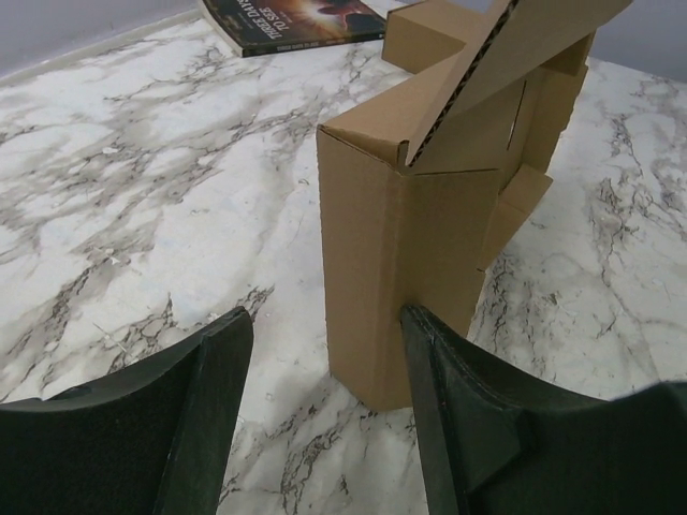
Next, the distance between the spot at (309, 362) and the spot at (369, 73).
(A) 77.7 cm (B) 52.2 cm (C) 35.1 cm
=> C
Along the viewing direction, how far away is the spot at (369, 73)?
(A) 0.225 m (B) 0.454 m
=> B
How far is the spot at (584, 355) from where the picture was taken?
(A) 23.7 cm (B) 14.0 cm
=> A
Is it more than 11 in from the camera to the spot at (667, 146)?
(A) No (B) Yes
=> B
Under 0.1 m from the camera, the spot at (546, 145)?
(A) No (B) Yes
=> A
